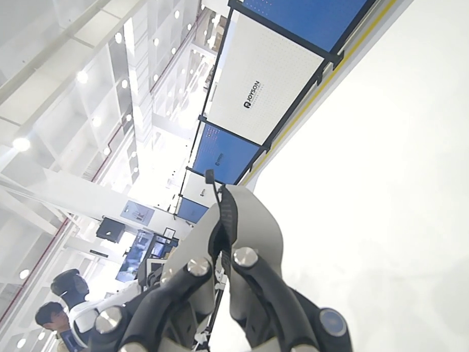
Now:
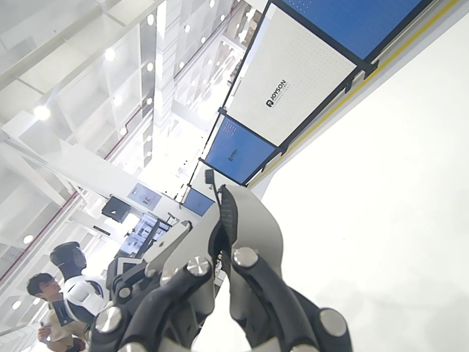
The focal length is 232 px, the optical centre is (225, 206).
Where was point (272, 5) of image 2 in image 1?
[235, 11]
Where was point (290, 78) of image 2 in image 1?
[262, 78]
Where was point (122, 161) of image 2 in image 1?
[110, 181]
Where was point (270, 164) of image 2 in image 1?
[257, 163]
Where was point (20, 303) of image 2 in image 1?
[24, 341]
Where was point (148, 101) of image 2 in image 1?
[128, 117]
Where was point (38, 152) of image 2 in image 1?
[23, 184]
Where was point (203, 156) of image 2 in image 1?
[190, 164]
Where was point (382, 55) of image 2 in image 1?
[346, 45]
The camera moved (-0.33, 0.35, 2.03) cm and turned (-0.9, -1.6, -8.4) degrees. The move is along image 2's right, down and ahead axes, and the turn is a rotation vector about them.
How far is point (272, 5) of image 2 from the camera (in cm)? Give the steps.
Match in image 1: (235, 11)
Lens distortion: small
Corrected for the turn = (235, 11) rotated by (0.9, 1.6, 8.4) degrees = (271, 8)
Shift in y = 8 − 5 = 3 px, too small to triangulate
Depth ≈ 189.5 cm
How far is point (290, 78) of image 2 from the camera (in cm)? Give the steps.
Match in image 1: (262, 78)
Lens distortion: small
Corrected for the turn = (262, 78) rotated by (0.9, 1.6, 8.4) degrees = (288, 80)
Shift in x = 288 − 290 = -2 px, too small to triangulate
Depth ≈ 232.3 cm
